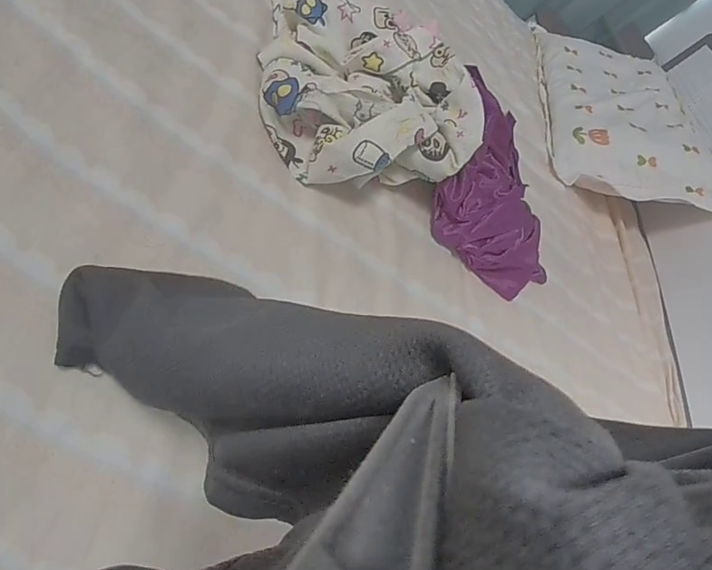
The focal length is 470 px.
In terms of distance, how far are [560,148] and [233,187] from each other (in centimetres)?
69.2

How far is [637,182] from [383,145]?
655 millimetres

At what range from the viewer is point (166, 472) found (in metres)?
0.28

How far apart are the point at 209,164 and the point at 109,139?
8.2cm

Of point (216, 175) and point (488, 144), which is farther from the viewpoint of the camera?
point (488, 144)

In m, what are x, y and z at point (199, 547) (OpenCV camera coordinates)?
(-0.096, 0.158, 0.279)

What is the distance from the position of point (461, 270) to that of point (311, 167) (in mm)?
217

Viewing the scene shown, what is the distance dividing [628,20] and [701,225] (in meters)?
1.06

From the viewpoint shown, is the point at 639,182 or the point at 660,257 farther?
the point at 660,257

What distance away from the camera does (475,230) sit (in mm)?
519

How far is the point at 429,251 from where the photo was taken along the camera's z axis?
517 mm

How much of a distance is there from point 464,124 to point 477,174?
0.269 ft

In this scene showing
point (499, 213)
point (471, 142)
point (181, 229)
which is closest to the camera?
point (181, 229)

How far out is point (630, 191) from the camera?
31.55 inches

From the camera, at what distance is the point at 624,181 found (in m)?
0.80

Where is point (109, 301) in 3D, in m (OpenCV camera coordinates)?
(-0.130, 0.014, 0.249)

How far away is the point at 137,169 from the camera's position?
33.9 cm

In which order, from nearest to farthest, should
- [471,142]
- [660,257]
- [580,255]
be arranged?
1. [471,142]
2. [580,255]
3. [660,257]

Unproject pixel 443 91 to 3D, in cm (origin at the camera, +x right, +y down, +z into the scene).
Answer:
(8.8, -20.3, 46.4)

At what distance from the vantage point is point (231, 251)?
0.37 meters

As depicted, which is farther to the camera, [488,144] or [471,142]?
[488,144]

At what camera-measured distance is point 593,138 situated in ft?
2.73

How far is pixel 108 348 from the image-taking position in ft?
0.83
